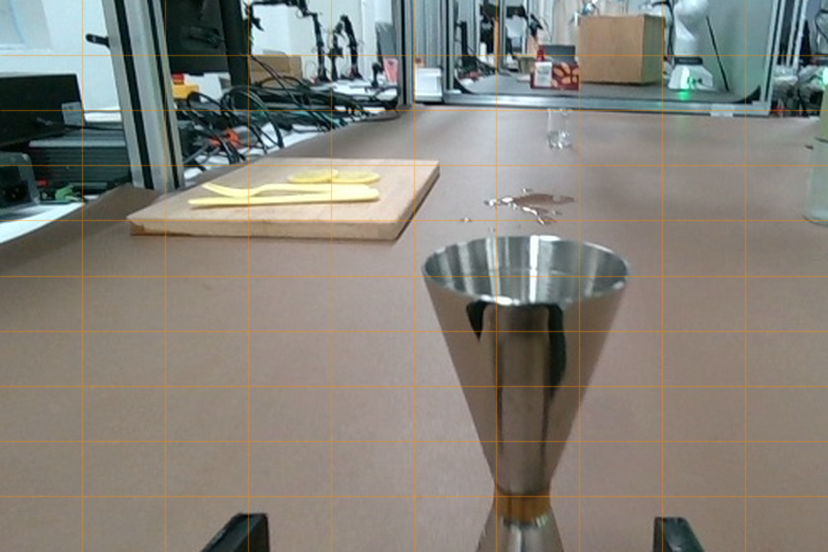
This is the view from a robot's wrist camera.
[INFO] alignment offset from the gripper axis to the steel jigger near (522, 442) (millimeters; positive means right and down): [14, -28]
